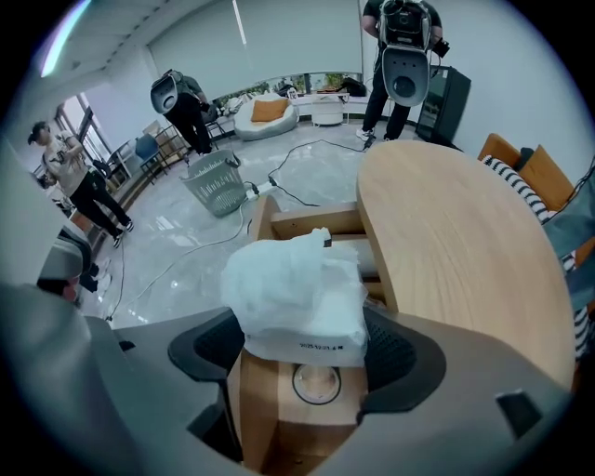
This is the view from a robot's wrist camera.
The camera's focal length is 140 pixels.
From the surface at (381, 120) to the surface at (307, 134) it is 1.52 m.
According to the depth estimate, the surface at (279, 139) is 1.46 m from the camera.
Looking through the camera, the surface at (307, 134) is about 1.47 m away.
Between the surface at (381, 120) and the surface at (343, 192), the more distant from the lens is the surface at (381, 120).
